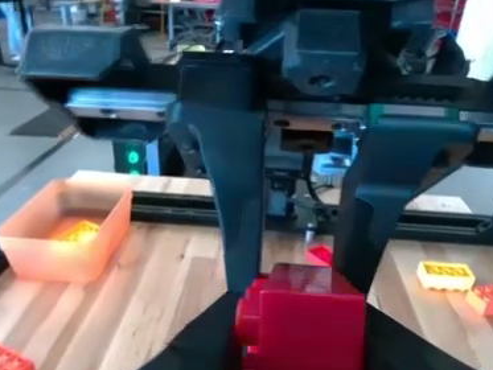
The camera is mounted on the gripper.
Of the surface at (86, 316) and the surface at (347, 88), the surface at (86, 316) is lower.
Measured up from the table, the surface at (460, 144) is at 0.301 m.
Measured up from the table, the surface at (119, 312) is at 0.000 m.
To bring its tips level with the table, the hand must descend 0.273 m.
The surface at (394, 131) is 0.305 m above the table.
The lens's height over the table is 0.346 m.
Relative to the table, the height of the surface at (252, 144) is 0.297 m.
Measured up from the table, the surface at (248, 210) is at 0.275 m.
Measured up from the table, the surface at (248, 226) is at 0.270 m.
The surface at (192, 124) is 0.301 m above the table.
